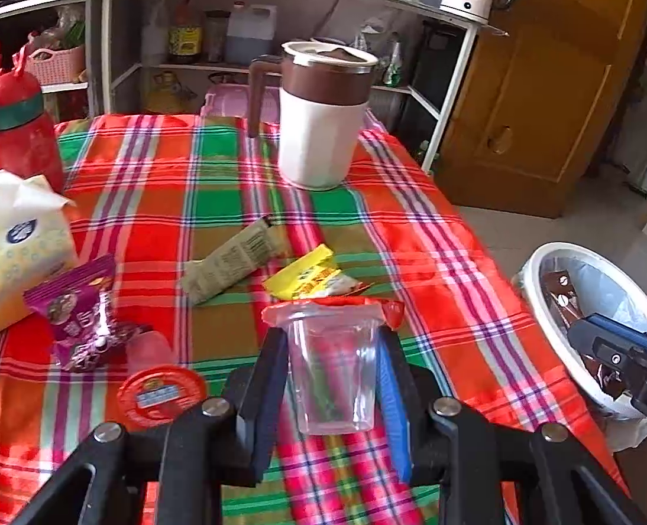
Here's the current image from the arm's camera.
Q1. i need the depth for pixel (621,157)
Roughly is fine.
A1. 2310 millimeters.

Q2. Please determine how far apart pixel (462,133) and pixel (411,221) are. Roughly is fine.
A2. 1023 millimeters.

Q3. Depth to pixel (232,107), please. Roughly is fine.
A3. 943 millimeters.

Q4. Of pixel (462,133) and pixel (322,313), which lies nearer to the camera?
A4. Pixel (322,313).

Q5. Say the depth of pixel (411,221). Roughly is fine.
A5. 348 millimeters.

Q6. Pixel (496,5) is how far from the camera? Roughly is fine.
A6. 754 millimeters.

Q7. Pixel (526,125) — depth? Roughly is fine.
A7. 1173 millimeters.

